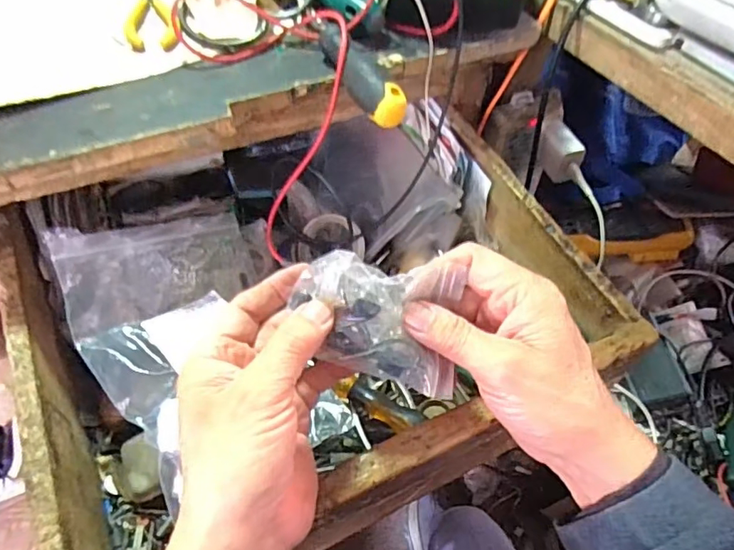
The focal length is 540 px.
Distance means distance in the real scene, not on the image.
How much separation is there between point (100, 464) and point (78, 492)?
0.052 meters

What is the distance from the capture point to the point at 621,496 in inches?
10.52

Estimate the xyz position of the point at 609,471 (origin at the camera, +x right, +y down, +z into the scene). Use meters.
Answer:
(0.120, 0.098, 0.267)

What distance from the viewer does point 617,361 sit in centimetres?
35.9

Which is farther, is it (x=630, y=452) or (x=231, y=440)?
(x=630, y=452)

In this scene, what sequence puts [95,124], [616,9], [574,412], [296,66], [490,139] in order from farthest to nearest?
1. [490,139]
2. [616,9]
3. [296,66]
4. [95,124]
5. [574,412]

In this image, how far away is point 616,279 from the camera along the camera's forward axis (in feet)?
2.427

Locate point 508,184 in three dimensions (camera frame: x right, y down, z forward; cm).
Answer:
(11.8, -7.5, 44.6)

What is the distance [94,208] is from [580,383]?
402mm

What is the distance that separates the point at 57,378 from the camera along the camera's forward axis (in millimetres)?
372

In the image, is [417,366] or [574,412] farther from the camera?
[417,366]

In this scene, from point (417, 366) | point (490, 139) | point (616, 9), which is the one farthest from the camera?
point (490, 139)

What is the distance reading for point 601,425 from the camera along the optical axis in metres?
0.265

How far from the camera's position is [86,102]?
0.346m

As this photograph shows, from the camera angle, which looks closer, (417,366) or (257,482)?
(257,482)

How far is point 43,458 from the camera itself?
11.87 inches

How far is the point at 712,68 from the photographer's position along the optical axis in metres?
0.390

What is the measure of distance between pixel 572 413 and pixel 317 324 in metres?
0.134

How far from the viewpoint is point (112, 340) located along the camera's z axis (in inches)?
14.03

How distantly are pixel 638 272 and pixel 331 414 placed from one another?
0.553m

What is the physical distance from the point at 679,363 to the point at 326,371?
514 mm

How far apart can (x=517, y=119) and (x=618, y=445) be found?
36.2cm

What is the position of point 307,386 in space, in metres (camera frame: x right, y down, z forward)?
(-0.035, 0.066, 0.314)
